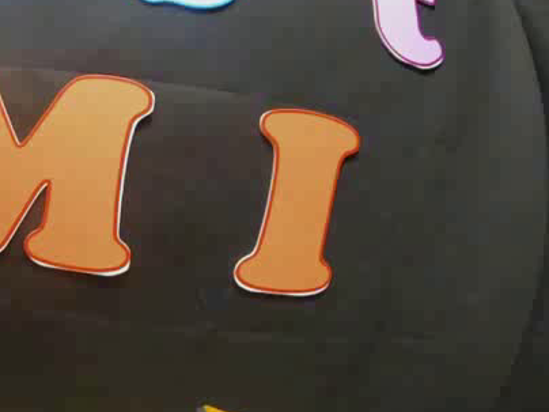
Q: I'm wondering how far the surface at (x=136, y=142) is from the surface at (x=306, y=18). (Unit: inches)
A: It comes to 13.9in.
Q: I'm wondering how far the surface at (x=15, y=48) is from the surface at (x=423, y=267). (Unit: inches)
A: It comes to 29.7in.
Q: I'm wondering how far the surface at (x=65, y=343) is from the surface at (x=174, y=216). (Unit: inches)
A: It comes to 10.1in.
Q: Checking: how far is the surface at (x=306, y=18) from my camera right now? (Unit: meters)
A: That's 0.635m.
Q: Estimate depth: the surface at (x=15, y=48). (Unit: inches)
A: I'd estimate 18.9in.
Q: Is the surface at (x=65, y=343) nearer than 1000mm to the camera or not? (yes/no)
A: yes
